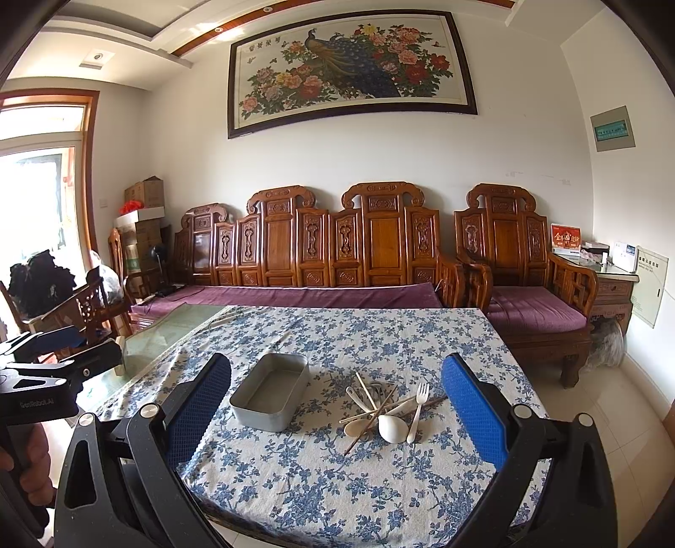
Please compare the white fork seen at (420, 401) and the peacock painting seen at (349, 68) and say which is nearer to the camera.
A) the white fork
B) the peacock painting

A) the white fork

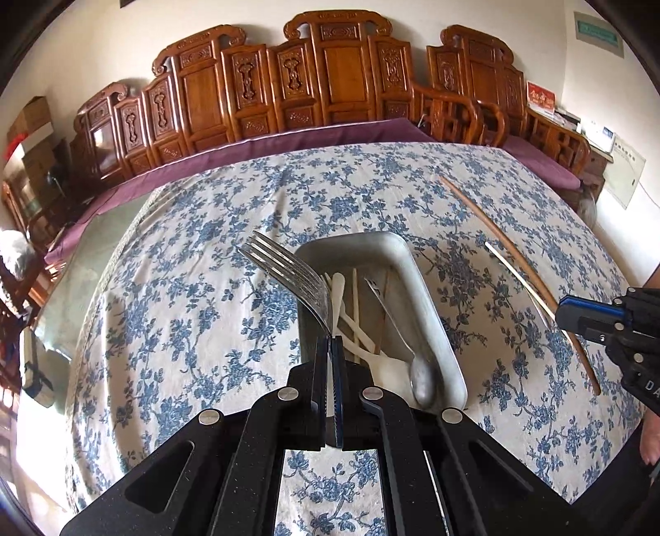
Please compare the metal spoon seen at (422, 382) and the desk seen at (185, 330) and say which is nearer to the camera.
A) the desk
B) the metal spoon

B) the metal spoon

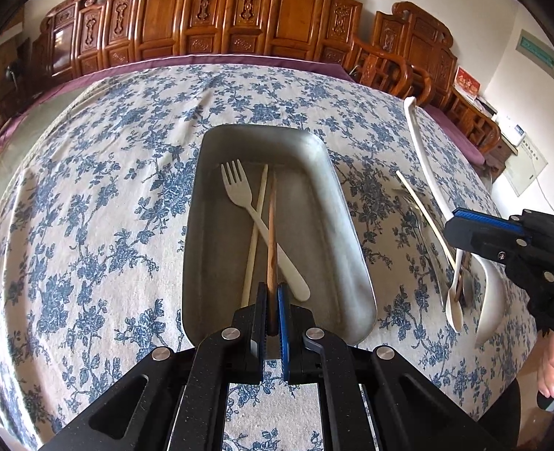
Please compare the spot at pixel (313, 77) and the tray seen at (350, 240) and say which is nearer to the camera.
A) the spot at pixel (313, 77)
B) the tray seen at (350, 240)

B) the tray seen at (350, 240)

